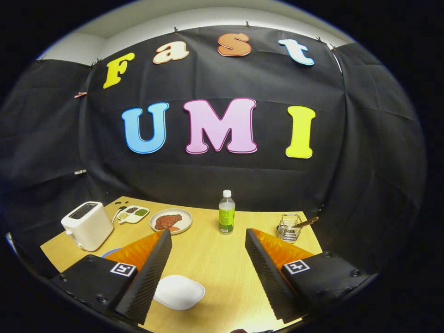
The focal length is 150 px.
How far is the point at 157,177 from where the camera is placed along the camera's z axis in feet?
2.757

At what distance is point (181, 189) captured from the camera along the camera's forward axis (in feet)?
2.739

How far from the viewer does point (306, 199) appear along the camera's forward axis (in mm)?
755

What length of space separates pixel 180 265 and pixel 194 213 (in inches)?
14.29

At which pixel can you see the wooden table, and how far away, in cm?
[210, 259], 41.0 cm

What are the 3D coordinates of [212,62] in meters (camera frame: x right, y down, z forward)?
(-0.034, -0.623, 0.615)

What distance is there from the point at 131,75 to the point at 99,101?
357 mm

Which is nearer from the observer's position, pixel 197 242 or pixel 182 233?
pixel 197 242

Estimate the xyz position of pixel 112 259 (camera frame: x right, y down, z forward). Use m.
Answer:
(-0.076, 0.075, 0.066)

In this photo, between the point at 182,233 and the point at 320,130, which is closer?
the point at 182,233

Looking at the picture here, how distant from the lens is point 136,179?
2.871 ft

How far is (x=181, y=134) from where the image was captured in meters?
0.744

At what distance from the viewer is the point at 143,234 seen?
521 millimetres

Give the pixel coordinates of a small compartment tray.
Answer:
[133,215]

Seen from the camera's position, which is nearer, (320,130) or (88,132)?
(320,130)

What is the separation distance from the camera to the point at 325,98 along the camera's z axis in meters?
0.588

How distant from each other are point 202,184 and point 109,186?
2.672 ft

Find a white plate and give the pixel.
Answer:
(179, 292)

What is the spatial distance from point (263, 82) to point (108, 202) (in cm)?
146.6

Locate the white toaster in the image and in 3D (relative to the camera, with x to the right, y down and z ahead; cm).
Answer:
(88, 226), at (-48.5, 24.7, 34.8)

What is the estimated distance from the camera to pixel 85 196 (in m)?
0.855
